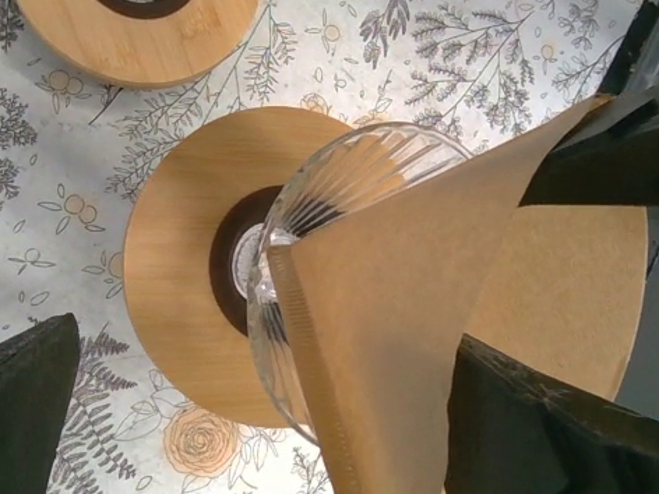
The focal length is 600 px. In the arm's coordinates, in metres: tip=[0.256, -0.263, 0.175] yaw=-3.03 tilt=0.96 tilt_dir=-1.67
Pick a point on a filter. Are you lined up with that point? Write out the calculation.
Filter: at (416, 327)
Where the gripper would land if lowered straight down: (195, 326)
Error right in the image ≈ 0.029 m
Error up in the image ≈ 0.004 m
Image right, in the arm's axes = (cos(yaw), sin(yaw)) = (cos(-3.03), sin(-3.03)) = (-0.994, -0.111)
Image up, in the arm's axes = (-sin(yaw), cos(yaw)) = (0.111, -0.994)
Move = error right * image right + error up * image up = 0.029 * (-0.994, -0.111) + 0.004 * (0.111, -0.994) = (-0.028, -0.007) m
Target = tip + move = (0.256, -0.263) + (-0.028, -0.007) = (0.228, -0.270) m
Distance to move = sqrt((-0.028)^2 + (-0.007)^2) = 0.029 m
Lined up (within 0.02 m)? 0.029 >= 0.02, so no
